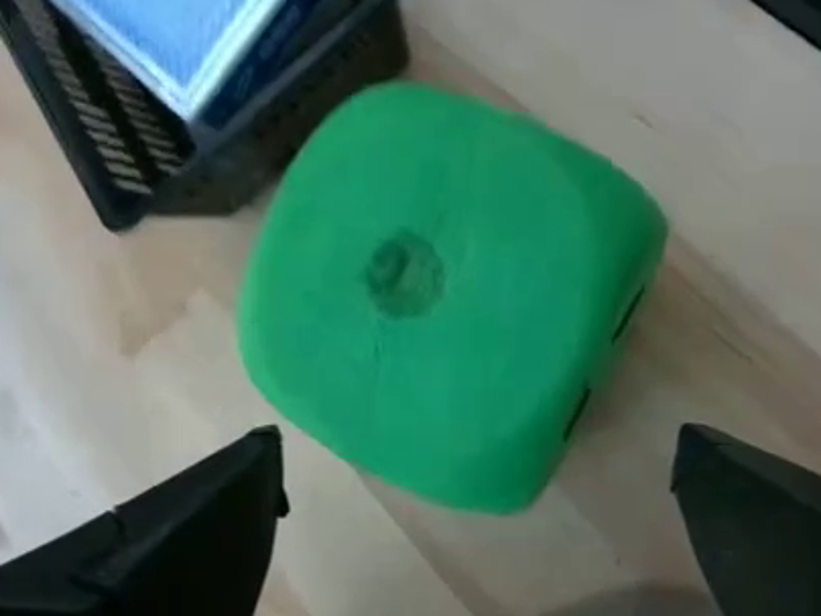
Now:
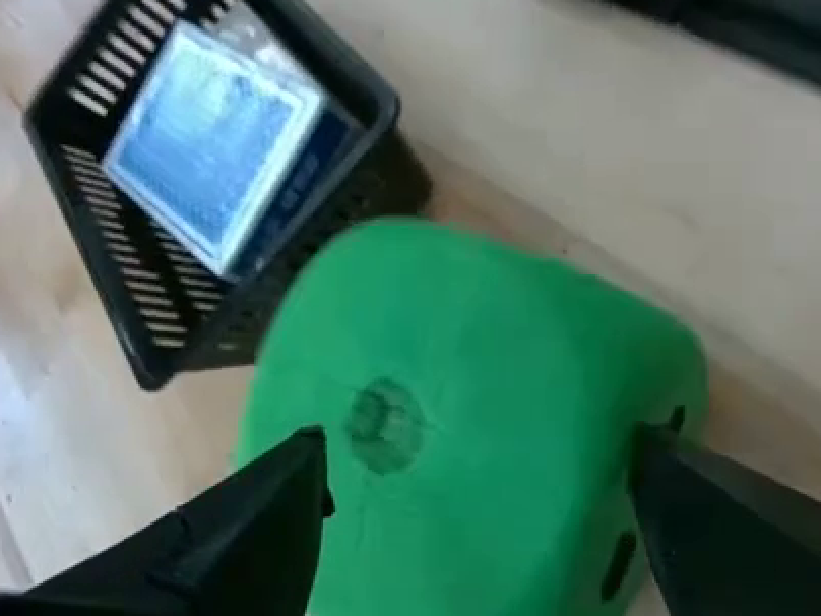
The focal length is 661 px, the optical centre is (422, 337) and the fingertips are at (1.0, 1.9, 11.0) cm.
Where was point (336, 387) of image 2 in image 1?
[356, 237]
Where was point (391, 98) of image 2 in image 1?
out of view
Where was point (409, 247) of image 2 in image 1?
[437, 111]
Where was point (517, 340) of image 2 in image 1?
[542, 205]
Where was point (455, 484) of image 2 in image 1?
[471, 329]
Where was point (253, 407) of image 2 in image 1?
[264, 251]
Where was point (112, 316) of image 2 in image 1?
[68, 149]
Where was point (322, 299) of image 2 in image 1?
[343, 151]
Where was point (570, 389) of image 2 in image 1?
[585, 253]
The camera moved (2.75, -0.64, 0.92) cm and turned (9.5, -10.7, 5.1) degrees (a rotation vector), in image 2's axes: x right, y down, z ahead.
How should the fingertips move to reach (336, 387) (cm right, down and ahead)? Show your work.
Same point in image 1: (356, 237)
Lens distortion: small
With the camera's turn undone = (356, 237) rotated by (-9.5, 10.7, -5.1) degrees = (476, 348)
Shift in x = 476 − 336 = 140 px
Pixels from centre = 476 − 422 = 54 px
Depth = (focal length × move right − pixels from centre × move ahead) / shift = (661 × 2.75 − 54 × 0.92) / 140 = (1817.75 − 49.68) / 140 = 1768.07 / 140 = 12.6 cm
Right of the camera = (x − centre x) × depth / focal length = (336 − 422) × 12.6 / 661 = -1.6 cm
Down from the camera = (y − centre y) × depth / focal length = (387 − 337) × 12.6 / 661 = 1.0 cm
From the fingertips = (right, down, depth) − fingertips = (-1.6, 1.0, 12.6) − (1.0, 1.9, 11.0) = (-2.6, -0.9, 1.6) cm
Would the fingertips close on that exact spot? no
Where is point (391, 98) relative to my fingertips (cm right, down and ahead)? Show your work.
Same point in image 1: out of view, so can't triangulate
Depth ≈ 16.7 cm
Right of the camera = (x − centre x) × depth / focal length = (391 − 422) × 16.7 / 661 = -0.8 cm
Down from the camera = (y − centre y) × depth / focal length = (98 − 337) × 16.7 / 661 = -6.0 cm
From the fingertips = (right, down, depth) − fingertips = (-0.8, -6.0, 16.7) − (1.0, 1.9, 11.0) = (-1.8, -7.9, 5.7) cm
Would the fingertips close on that exact spot? no
